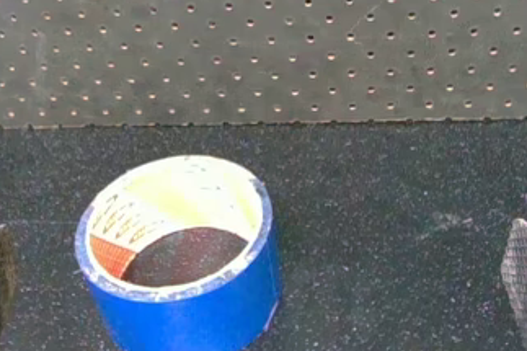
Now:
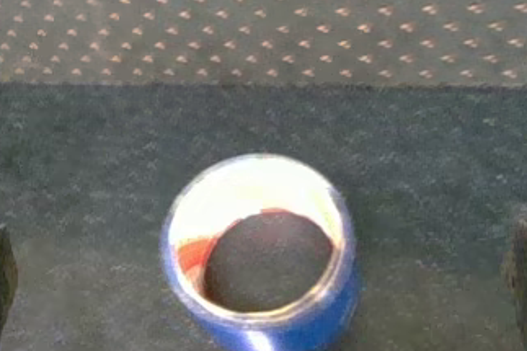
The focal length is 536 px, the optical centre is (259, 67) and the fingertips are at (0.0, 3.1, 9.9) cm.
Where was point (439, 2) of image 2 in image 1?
[359, 31]
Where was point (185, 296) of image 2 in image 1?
[97, 274]
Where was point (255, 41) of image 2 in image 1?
[189, 75]
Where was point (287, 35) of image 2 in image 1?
[221, 67]
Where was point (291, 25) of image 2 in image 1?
[224, 56]
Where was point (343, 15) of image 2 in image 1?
[272, 45]
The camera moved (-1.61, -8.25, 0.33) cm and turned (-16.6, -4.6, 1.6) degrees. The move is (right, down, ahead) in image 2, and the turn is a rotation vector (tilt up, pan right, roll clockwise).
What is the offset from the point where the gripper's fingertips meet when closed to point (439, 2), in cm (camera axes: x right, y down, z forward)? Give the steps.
Match in image 1: (359, 31)
Lens distortion: small
Corrected for the turn = (359, 31) rotated by (16.6, 4.6, -1.6) degrees = (409, -139)
Disparity in y = -139 − 2 = -141 px
Pixels from centre = -139 − 67 = -206 px
Depth = (focal length × move down − pixels from centre × move ahead) ÷ disparity = (536 × (-8.25) − (-206) × 0.33) ÷ (-141) = (-4422 − (-67.98)) ÷ (-141) = -4354.02 ÷ (-141) = 30.9 cm
Right of the camera = (x − centre x) × depth ÷ focal length = (439 − 259) × 30.9 ÷ 536 = 10.4 cm
Down from the camera = (y − centre y) × depth ÷ focal length = (2 − 67) × 30.9 ÷ 536 = -3.7 cm
Offset = (right, down, depth) − fingertips = (10.4, -3.7, 30.9) − (0.0, 3.1, 9.9) = (10.4, -6.8, 21.0) cm
Would closing now pinch that exact spot? no
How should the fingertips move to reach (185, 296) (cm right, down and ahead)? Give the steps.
Match in image 1: (97, 274)
Lens distortion: small
Corrected for the turn = (97, 274) rotated by (16.6, 4.6, -1.6) degrees = (155, 110)
Disparity in y = 110 − 296 = -186 px
Pixels from centre = 110 − 67 = 43 px
Depth = (focal length × move down − pixels from centre × move ahead) ÷ disparity = (536 × (-8.25) − 43 × 0.33) ÷ (-186) = (-4422 − 14.19) ÷ (-186) = -4436.19 ÷ (-186) = 23.9 cm
Right of the camera = (x − centre x) × depth ÷ focal length = (185 − 259) × 23.9 ÷ 536 = -3.3 cm
Down from the camera = (y − centre y) × depth ÷ focal length = (296 − 67) × 23.9 ÷ 536 = 10.2 cm
Offset = (right, down, depth) − fingertips = (-3.3, 10.2, 23.9) − (0.0, 3.1, 9.9) = (-3.3, 7.1, 14.0) cm
Would closing now pinch that exact spot? no
